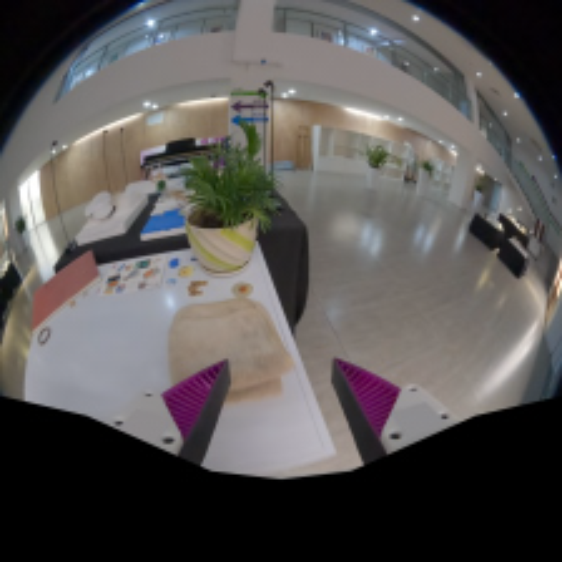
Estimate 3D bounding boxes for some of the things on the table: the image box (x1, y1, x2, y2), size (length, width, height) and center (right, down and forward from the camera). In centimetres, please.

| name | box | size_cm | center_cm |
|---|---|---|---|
| beige cloth | [168, 299, 294, 401] | [19.8, 19.7, 5.9] | [-10.3, 11.4, 36.0] |

